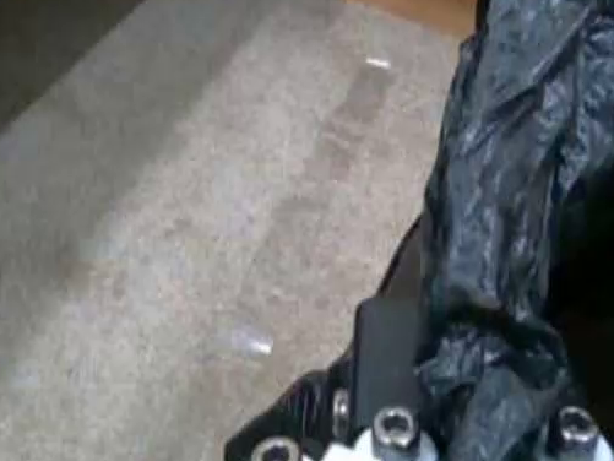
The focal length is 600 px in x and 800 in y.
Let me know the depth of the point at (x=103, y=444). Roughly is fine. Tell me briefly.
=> Roughly 47 centimetres.
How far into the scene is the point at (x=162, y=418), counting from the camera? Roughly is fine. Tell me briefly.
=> 49 centimetres from the camera.
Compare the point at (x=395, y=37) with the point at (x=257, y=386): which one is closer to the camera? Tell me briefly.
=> It looks like the point at (x=257, y=386) is nearer.
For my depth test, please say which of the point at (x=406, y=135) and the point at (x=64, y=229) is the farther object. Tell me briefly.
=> The point at (x=406, y=135), it's more distant.
